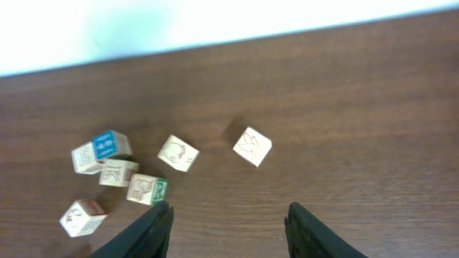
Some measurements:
Question: Left or right of the claw is the lone block?
(a) left (b) right
Answer: (b) right

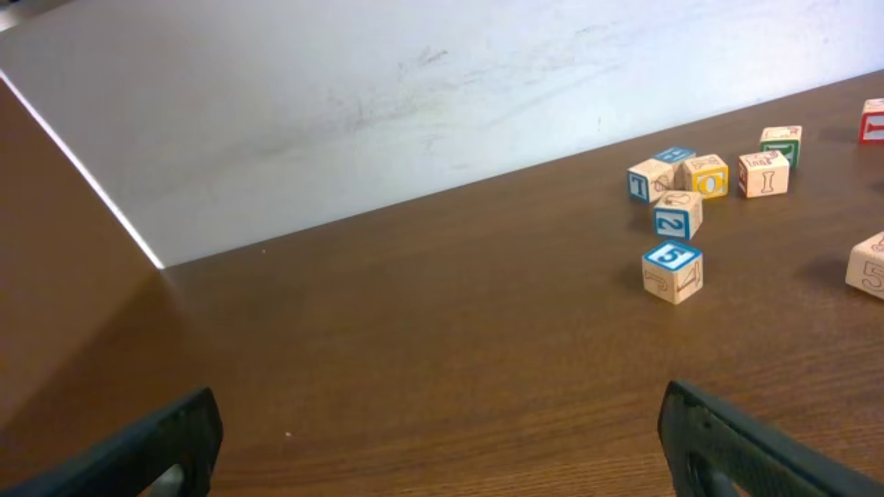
Question: Left or right of the claw is the blue-and-white block near (674, 271)?
(a) left (b) right
Answer: (b) right

